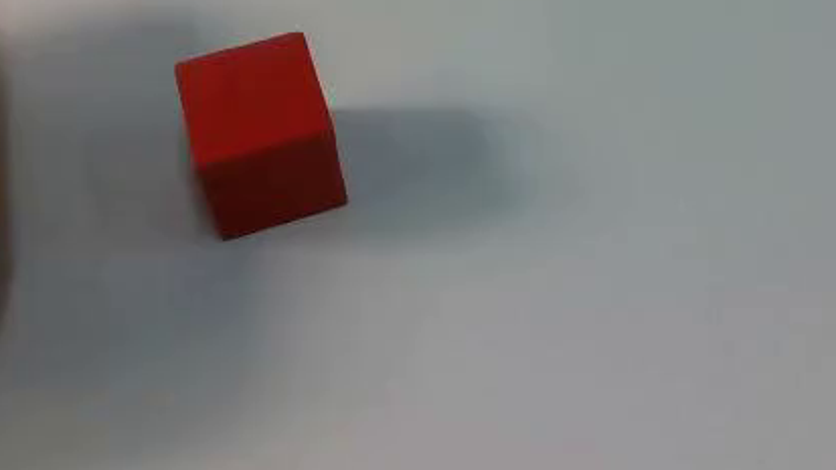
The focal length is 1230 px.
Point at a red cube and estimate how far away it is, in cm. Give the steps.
Pixel: (258, 118)
Opposite edges: (237, 47), (283, 221)
Span in pixels = sqrt((283 - 237)**2 + (221 - 47)**2) = 180 px
True span ~ 6.7 cm
Depth = focal length * true span / span in pixels = 1230 * 6.7 / 180 = 45.8 cm
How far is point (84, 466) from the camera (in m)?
0.41
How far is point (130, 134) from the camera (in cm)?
49.9
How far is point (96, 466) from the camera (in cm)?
40.8
